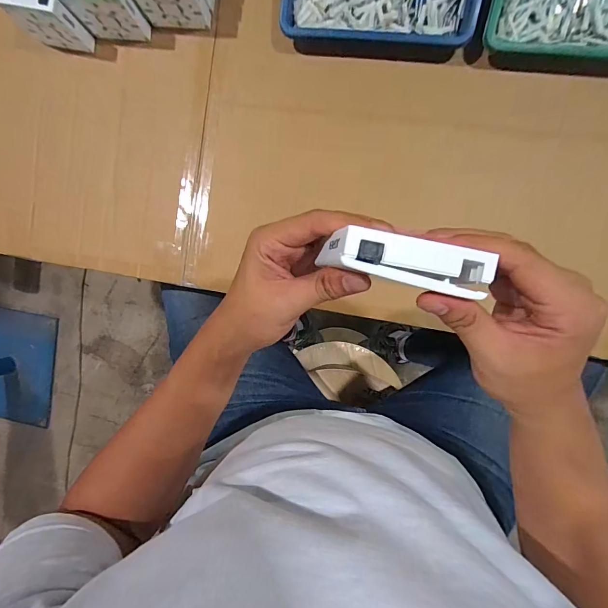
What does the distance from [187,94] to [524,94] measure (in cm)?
45.6

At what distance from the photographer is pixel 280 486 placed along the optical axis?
290 millimetres

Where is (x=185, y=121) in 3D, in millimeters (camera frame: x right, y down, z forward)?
(-179, -268, 549)

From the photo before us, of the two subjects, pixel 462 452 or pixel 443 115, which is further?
pixel 443 115

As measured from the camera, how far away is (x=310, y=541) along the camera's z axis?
0.223m

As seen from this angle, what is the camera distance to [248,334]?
276 mm

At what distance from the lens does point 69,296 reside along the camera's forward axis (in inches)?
52.76

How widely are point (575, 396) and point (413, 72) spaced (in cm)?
46.4

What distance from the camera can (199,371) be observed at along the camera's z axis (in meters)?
0.302

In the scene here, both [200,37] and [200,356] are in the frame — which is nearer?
[200,356]

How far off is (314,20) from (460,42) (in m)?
0.188

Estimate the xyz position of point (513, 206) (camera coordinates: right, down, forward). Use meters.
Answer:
(0.285, -0.133, 0.545)

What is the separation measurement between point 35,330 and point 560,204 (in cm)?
159.6

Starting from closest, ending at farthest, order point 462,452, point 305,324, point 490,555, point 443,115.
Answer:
point 490,555 → point 462,452 → point 443,115 → point 305,324

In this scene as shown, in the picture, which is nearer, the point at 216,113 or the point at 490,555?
the point at 490,555

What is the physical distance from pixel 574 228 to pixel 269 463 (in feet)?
1.647

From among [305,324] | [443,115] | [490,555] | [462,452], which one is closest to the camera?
[490,555]

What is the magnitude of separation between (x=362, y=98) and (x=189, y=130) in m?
0.253

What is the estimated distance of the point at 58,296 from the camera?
133.9 cm

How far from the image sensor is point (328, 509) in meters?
0.267

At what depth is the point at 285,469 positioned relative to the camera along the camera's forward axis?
0.309 meters

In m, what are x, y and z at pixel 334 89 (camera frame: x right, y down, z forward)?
(0.039, -0.299, 0.542)

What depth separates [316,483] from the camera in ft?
0.945
